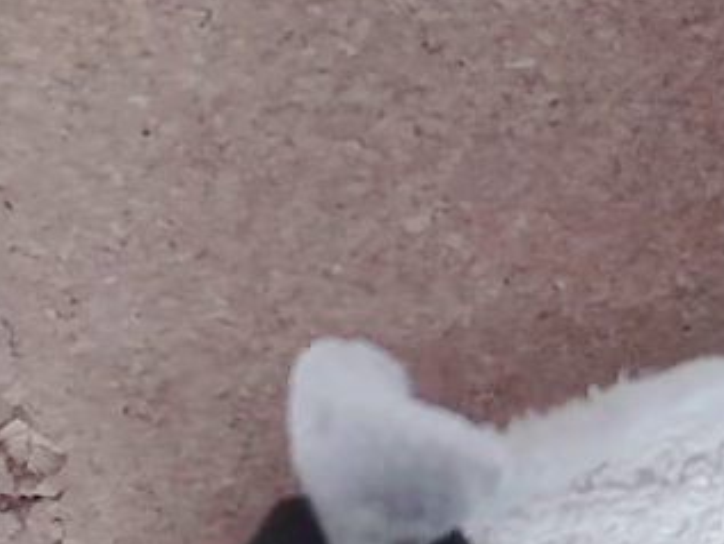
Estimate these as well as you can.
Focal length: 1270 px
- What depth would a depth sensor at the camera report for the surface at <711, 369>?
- 144 mm.
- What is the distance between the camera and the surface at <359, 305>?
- 139 mm, roughly.
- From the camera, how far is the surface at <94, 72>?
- Looks like 131 mm.
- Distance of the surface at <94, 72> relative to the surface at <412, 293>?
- 42 mm or so.
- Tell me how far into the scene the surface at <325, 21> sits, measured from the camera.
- Depth: 131 mm.
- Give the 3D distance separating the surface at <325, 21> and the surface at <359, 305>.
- Around 31 mm.
